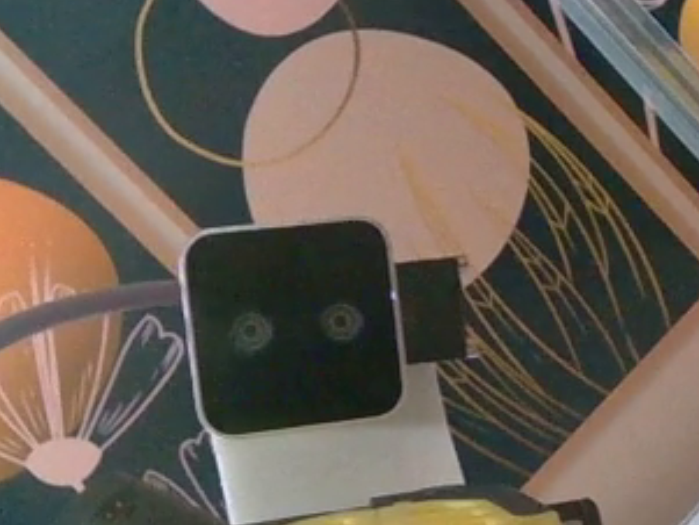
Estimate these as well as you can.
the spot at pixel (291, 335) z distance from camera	0.186 meters
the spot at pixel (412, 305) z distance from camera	0.191 meters
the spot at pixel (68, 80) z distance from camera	0.811 meters
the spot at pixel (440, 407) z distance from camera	0.190 meters
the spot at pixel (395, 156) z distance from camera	0.824 meters
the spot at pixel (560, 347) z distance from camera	0.812 meters
